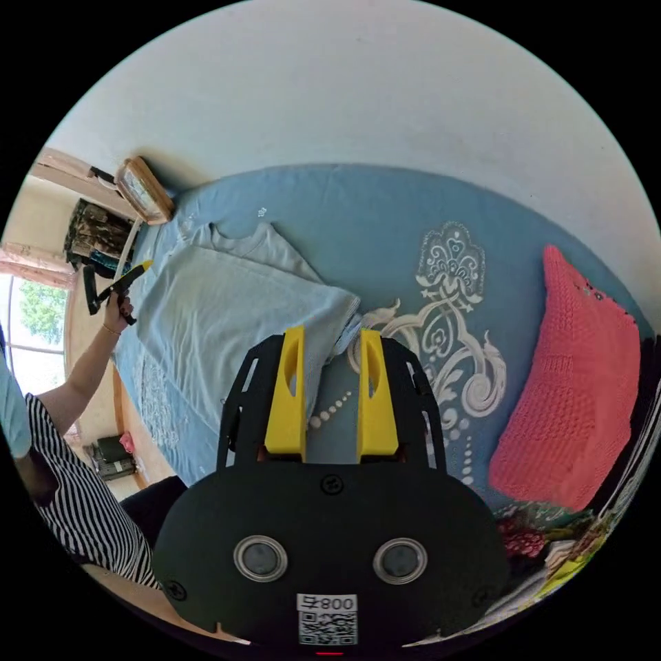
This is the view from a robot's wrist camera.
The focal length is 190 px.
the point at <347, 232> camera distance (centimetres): 34.3
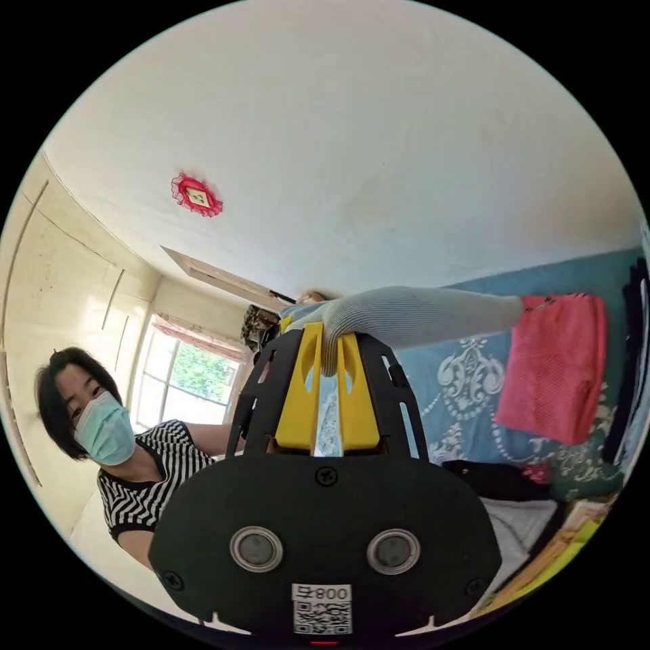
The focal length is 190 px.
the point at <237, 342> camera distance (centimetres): 376.0
